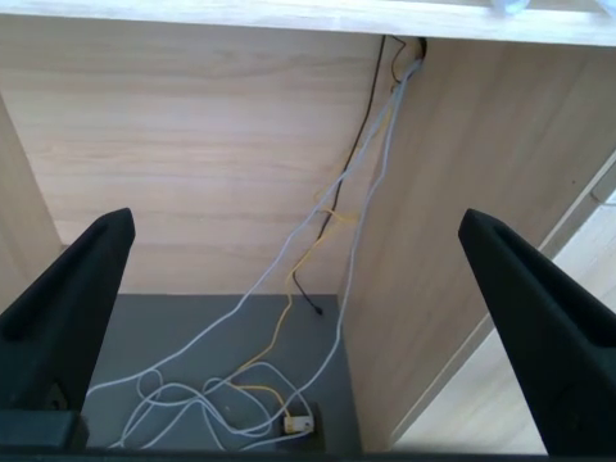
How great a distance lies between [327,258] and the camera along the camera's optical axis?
112.9cm

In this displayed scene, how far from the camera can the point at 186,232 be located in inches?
40.33

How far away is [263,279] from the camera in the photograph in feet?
3.837

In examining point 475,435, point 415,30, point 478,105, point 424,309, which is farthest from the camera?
point 475,435

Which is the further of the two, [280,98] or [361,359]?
[361,359]

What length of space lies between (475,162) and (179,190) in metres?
0.604

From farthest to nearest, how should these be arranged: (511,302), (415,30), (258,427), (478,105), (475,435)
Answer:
1. (258,427)
2. (475,435)
3. (478,105)
4. (415,30)
5. (511,302)

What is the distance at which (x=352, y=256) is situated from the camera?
42.94 inches

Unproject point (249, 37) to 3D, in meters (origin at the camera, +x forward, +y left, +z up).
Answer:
(0.733, 0.099, 0.323)

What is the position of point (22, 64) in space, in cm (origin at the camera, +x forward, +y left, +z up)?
(70.9, 48.6, 28.4)

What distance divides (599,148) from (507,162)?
4.81 inches

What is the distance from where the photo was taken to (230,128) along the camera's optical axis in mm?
844

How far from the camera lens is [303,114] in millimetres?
841

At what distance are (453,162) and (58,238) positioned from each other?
0.855 metres

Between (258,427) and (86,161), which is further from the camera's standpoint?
(258,427)

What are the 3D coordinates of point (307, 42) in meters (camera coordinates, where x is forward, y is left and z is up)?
(0.748, 0.002, 0.317)

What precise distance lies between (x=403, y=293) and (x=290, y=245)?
366mm

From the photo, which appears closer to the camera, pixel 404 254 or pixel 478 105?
pixel 478 105

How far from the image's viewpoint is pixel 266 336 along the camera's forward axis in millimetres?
1126

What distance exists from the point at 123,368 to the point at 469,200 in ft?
2.858

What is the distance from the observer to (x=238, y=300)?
3.871ft

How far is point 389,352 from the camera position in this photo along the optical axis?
857 millimetres

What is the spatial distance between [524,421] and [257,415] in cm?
54.8
